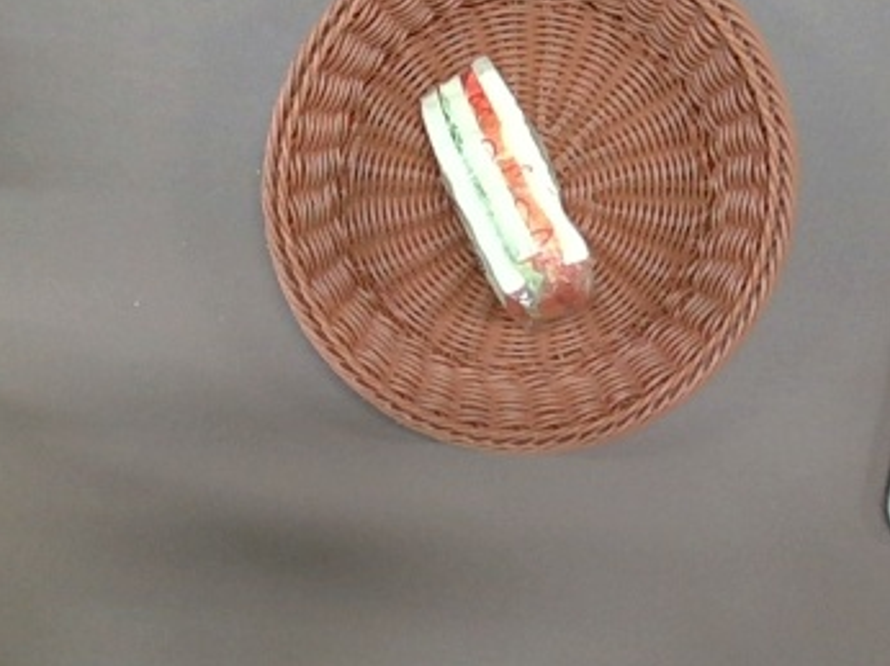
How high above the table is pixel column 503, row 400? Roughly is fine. About 29 millimeters.
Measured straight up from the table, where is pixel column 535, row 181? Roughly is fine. About 96 millimeters.
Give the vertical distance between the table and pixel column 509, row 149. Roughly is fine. About 80 millimeters.
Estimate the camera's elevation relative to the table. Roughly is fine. About 618 millimeters.
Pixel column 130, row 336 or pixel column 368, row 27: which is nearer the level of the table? Pixel column 130, row 336.
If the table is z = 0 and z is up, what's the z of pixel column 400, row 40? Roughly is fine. About 16 millimeters.
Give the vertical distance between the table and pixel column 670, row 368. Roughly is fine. About 41 millimeters.
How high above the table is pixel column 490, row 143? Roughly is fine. About 72 millimeters.
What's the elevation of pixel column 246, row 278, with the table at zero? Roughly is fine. About 0 millimeters.
